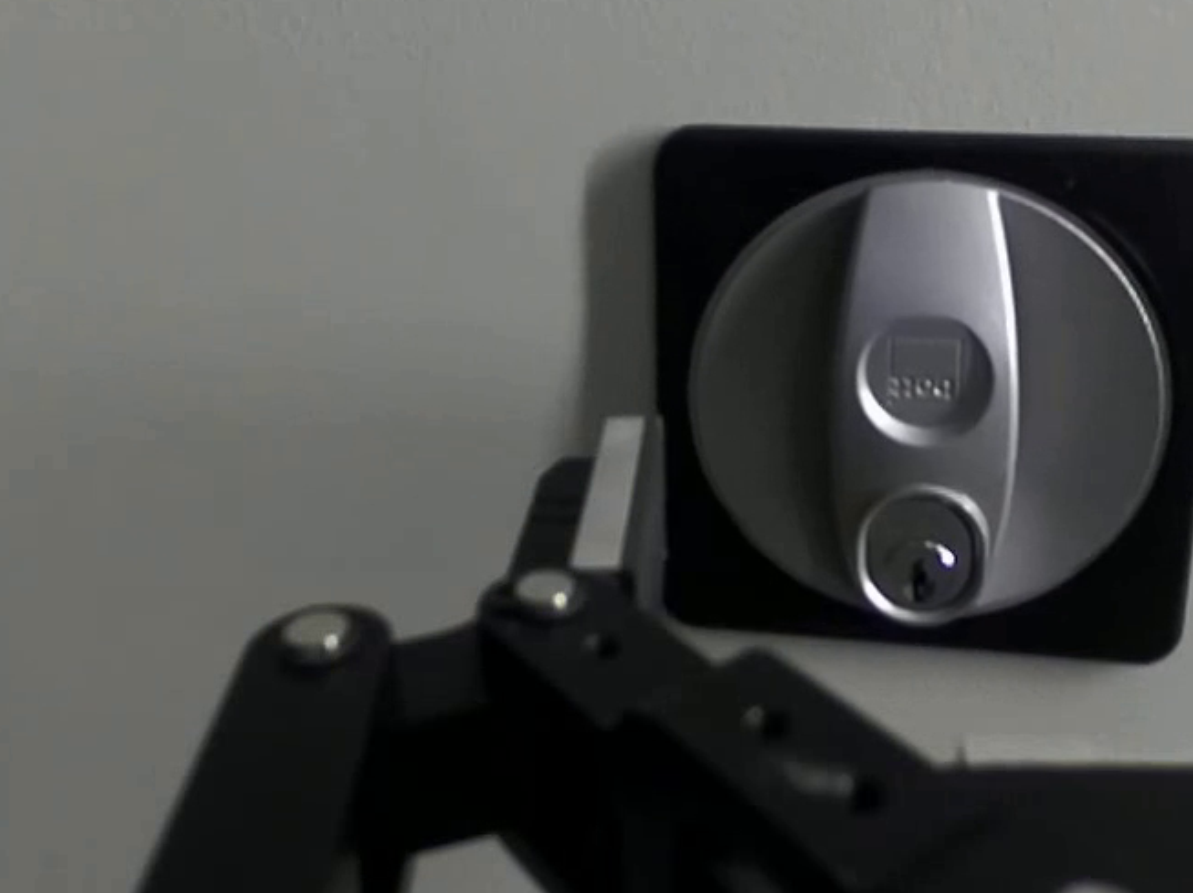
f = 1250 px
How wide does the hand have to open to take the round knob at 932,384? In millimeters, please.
About 78 mm, judging by the image.
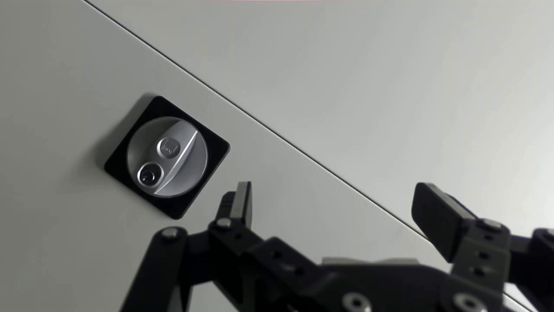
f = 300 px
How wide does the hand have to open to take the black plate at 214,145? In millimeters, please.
About 90 mm, judging by the image.
